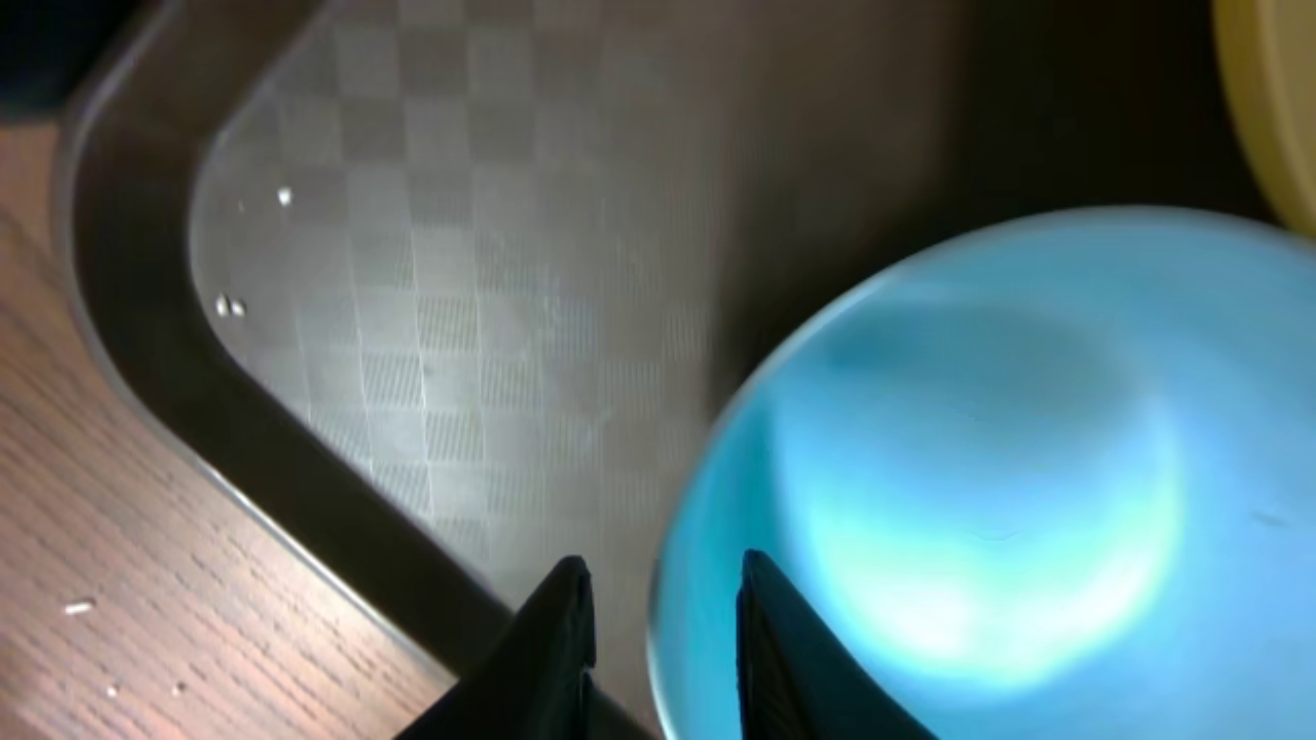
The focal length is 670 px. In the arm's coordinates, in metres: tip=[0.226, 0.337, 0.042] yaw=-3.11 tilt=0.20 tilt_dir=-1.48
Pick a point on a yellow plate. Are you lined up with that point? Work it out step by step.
Yellow plate: at (1271, 132)
Spot straight below the gripper: (655, 475)
Error right in the image ~ 0.104 m
Error up in the image ~ 0.069 m
Image right, in the arm's axes = (cos(yaw), sin(yaw)) = (cos(-3.11), sin(-3.11)) = (-1.000, -0.032)
Image up, in the arm's axes = (-sin(yaw), cos(yaw)) = (0.032, -1.000)
Move = error right * image right + error up * image up = 0.104 * (-1.000, -0.032) + 0.069 * (0.032, -1.000) = (-0.102, -0.072) m
New position = tip + move = (0.226, 0.337) + (-0.102, -0.072) = (0.124, 0.265) m
Distance to move = sqrt((-0.102)**2 + (-0.072)**2) = 0.125 m
Lined up (within 0.02 m)? 0.125 >= 0.02, so no
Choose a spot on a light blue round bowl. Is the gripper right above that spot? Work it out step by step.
Light blue round bowl: at (1012, 453)
Spot straight below the gripper: (655, 475)
Error right in the image ~ 0.071 m
Error up in the image ~ 0.009 m
Image right, in the arm's axes = (cos(yaw), sin(yaw)) = (cos(-3.11), sin(-3.11)) = (-1.000, -0.032)
Image up, in the arm's axes = (-sin(yaw), cos(yaw)) = (0.032, -1.000)
Move = error right * image right + error up * image up = 0.071 * (-1.000, -0.032) + 0.009 * (0.032, -1.000) = (-0.071, -0.011) m
New position = tip + move = (0.226, 0.337) + (-0.071, -0.011) = (0.155, 0.326) m
Distance to move = sqrt((-0.071)**2 + (-0.011)**2) = 0.072 m
Lined up (within 0.02 m)? 0.072 >= 0.02, so no
